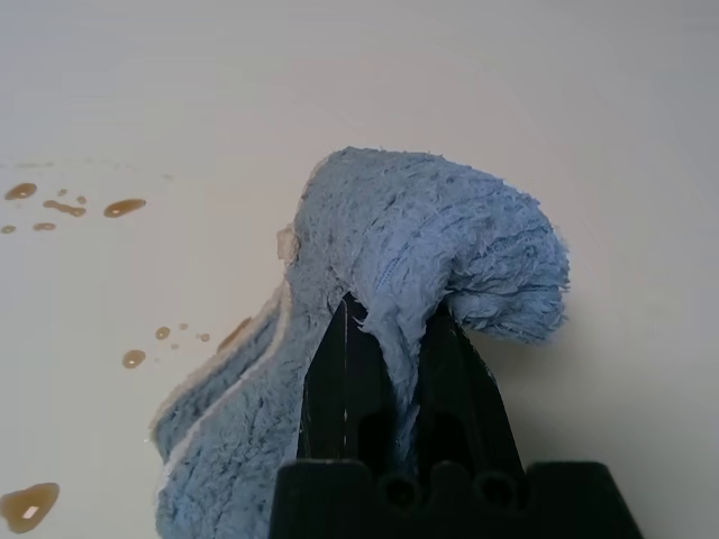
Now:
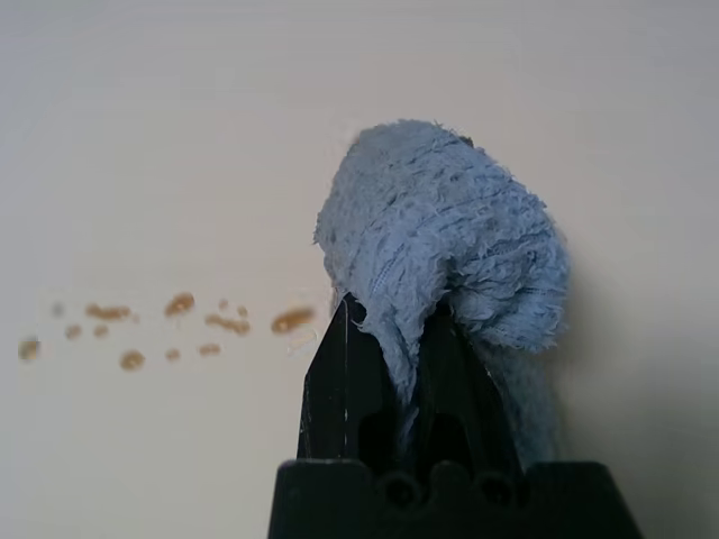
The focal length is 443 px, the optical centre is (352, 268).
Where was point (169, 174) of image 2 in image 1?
[71, 102]
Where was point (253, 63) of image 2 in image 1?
[164, 18]
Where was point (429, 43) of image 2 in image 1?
[321, 26]
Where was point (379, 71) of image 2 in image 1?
[276, 41]
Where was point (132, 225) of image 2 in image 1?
[29, 142]
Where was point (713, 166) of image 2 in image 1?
[500, 140]
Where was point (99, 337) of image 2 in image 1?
out of view
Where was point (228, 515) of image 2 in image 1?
[103, 363]
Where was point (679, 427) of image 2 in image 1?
hidden
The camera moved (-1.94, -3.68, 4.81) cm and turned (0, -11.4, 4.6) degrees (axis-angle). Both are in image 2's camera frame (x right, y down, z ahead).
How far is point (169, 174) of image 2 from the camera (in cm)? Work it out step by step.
Match in image 1: (71, 102)
Lens distortion: small
Without the rotation = (71, 102) rotated by (0, 11.4, -4.6) degrees = (171, 136)
Disparity in y = 136 - 174 = -38 px
Pixels from centre = 136 - 268 = -132 px
Depth = (focal length * move down - pixels from centre * move ahead) / disparity = (443 * (-3.68) - (-132) * 4.81) / (-38) = (-1630.24 - (-634.92)) / (-38) = -995.32 / (-38) = 26.2 cm
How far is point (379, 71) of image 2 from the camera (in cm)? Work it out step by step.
Match in image 1: (276, 41)
Lens distortion: small
Without the rotation = (276, 41) rotated by (0, 11.4, -4.6) degrees = (347, 48)
Disparity in x = 347 - 379 = -32 px
Pixels from centre = 347 - 352 = -5 px
Depth = (focal length * move right - pixels from centre * move ahead) / disparity = (443 * (-1.94) - (-5) * 4.81) / (-32) = (-859.42 - (-24.05)) / (-32) = -835.37 / (-32) = 26.1 cm
